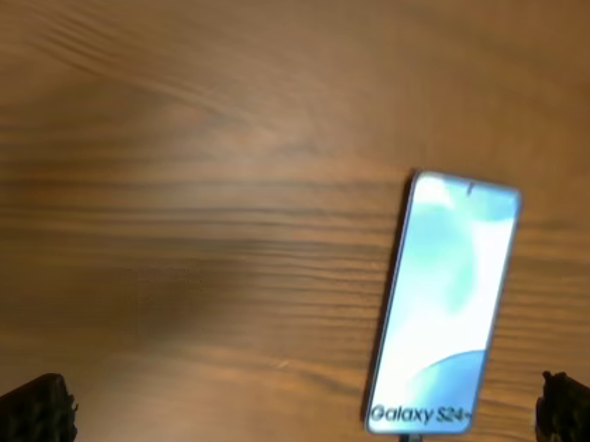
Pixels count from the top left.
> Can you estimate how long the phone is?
156 mm
